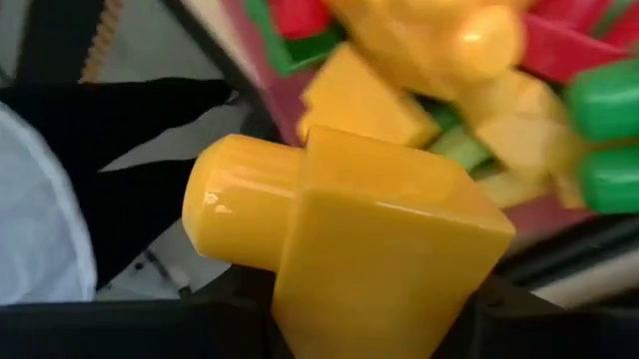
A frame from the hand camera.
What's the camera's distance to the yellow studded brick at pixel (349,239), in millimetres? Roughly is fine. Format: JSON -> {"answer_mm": 62}
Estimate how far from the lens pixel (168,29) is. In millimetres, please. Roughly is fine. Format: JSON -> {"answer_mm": 1264}
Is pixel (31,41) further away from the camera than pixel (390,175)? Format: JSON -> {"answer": true}
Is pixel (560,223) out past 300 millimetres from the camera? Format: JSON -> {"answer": false}
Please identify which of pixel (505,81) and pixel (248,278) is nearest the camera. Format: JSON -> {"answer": "pixel (248,278)"}
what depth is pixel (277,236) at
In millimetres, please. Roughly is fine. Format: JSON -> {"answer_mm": 69}
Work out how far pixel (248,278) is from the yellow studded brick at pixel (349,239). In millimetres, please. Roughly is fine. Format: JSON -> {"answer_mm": 23}
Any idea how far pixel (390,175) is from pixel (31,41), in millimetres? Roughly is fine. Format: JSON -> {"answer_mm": 2130}
